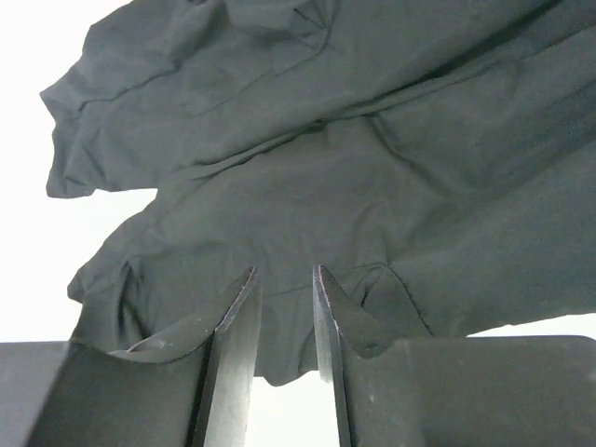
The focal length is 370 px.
**what's the forward distance to the fabric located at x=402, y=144 from the fingertips along the gripper's axis
Roughly is fine. Spell it out.**
Fourteen centimetres

**is the gripper right of the fabric**
No

